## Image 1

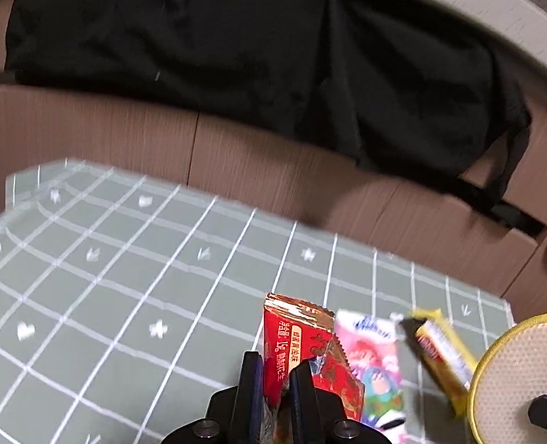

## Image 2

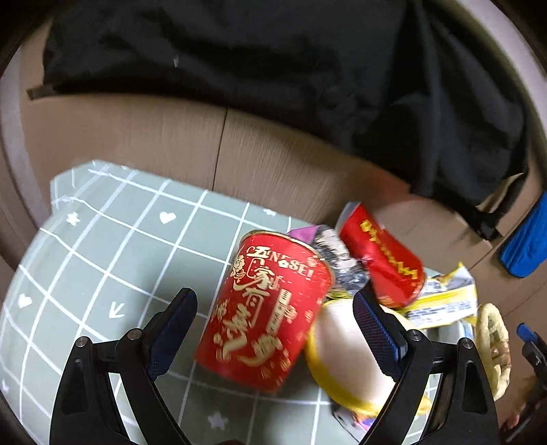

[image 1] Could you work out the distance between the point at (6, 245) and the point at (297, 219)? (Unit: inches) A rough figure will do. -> 13 in
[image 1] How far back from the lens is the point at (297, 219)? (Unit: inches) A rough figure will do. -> 16 in
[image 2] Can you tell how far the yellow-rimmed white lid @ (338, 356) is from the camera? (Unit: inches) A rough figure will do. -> 4 in
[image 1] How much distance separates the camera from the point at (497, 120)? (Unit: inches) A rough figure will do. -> 11 in
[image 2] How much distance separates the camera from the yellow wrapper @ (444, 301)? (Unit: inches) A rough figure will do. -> 6 in
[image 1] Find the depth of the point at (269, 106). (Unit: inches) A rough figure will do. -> 13 in
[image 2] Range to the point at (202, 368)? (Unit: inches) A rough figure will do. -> 4 in
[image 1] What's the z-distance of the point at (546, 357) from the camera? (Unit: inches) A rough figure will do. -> 5 in
